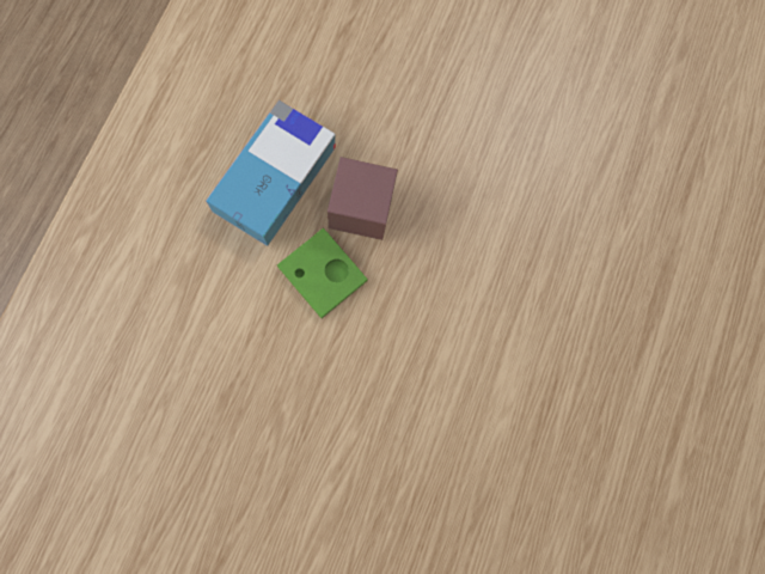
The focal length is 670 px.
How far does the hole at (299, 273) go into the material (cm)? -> 0.7 cm.
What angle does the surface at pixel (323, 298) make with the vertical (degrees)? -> 90 degrees.
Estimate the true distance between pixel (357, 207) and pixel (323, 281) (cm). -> 7.6 cm.
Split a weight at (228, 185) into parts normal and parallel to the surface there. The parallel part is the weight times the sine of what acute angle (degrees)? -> 0 degrees.
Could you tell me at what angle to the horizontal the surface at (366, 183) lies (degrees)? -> 0 degrees.
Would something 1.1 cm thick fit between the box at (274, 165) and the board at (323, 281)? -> Yes.
